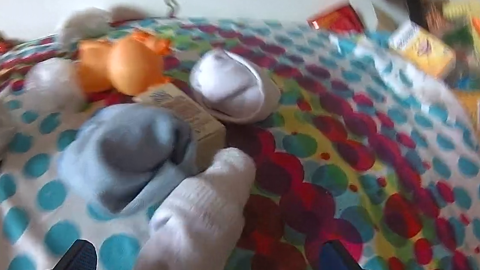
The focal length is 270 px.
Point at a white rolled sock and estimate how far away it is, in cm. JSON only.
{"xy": [196, 231], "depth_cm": 10.0}
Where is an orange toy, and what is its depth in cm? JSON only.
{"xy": [123, 68], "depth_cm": 18.9}
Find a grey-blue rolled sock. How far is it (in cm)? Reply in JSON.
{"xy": [132, 158], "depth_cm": 11.2}
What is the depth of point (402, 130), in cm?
19.8
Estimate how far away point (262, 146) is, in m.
0.18
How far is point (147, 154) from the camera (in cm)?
11.5
